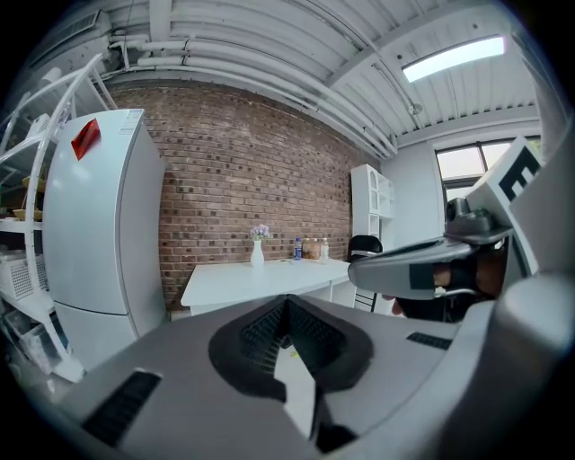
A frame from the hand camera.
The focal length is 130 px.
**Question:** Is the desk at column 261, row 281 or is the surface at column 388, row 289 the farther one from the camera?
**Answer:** The desk at column 261, row 281 sits farther back.

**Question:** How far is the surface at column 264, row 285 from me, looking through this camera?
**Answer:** The camera is 68.0 cm from the surface at column 264, row 285.

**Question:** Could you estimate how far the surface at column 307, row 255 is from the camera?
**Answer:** Approximately 132.5 cm.

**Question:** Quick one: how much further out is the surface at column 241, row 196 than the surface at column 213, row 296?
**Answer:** Estimated 60.2 cm.

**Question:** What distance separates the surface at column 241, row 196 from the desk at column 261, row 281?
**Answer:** About 73.0 cm.

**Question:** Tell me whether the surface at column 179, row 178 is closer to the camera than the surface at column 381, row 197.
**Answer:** Yes

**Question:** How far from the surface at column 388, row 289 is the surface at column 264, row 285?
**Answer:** Somewhere around 67.2 cm.

